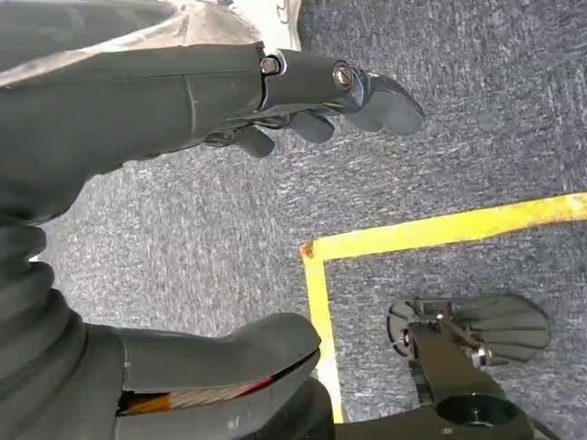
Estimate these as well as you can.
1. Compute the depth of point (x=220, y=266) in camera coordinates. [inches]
34.1 inches
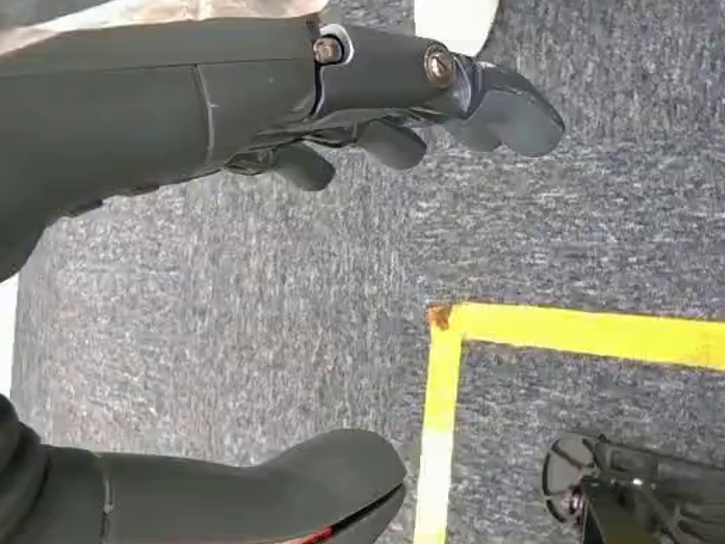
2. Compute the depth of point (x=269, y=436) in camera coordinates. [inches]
34.0 inches
